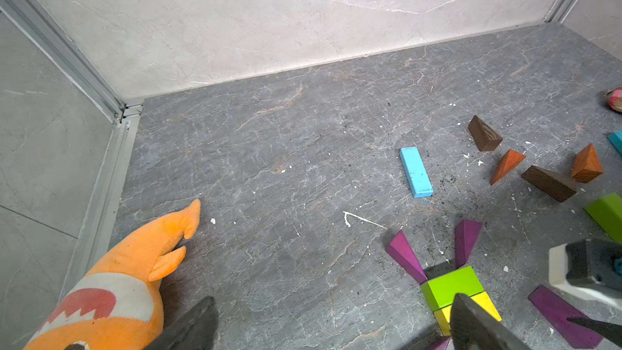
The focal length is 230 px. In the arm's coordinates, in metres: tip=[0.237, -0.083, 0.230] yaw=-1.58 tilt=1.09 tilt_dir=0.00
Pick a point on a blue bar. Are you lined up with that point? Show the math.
Blue bar: at (415, 169)
Going straight down, the gripper lands at: (337, 340)
Offset right in the image: about 0.128 m
Offset up in the image: about 0.219 m
Image right, in the arm's axes = (cos(yaw), sin(yaw)) = (cos(-1.58), sin(-1.58)) = (-0.009, -1.000)
Image up, in the arm's axes = (-sin(yaw), cos(yaw)) = (1.000, -0.009)
Move = offset right * image right + offset up * image up = 0.128 * (-0.009, -1.000) + 0.219 * (1.000, -0.009) = (0.218, -0.130) m
Goal = tip + move = (0.237, -0.083) + (0.218, -0.130) = (0.455, -0.213) m
Length of the move = sqrt(0.218^2 + (-0.130)^2) = 0.254 m
Lined up (within 0.02 m)? 0.254 >= 0.02, so no
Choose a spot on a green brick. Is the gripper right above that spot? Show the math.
Green brick: at (440, 289)
Going straight down, the gripper lands at: (337, 340)
Offset right in the image: about 0.122 m
Offset up in the image: about 0.046 m
Image right, in the arm's axes = (cos(yaw), sin(yaw)) = (cos(-1.58), sin(-1.58)) = (-0.009, -1.000)
Image up, in the arm's axes = (-sin(yaw), cos(yaw)) = (1.000, -0.009)
Move = offset right * image right + offset up * image up = 0.122 * (-0.009, -1.000) + 0.046 * (1.000, -0.009) = (0.045, -0.122) m
Goal = tip + move = (0.237, -0.083) + (0.045, -0.122) = (0.282, -0.205) m
Length of the move = sqrt(0.045^2 + (-0.122)^2) = 0.130 m
Lined up (within 0.02 m)? 0.130 >= 0.02, so no
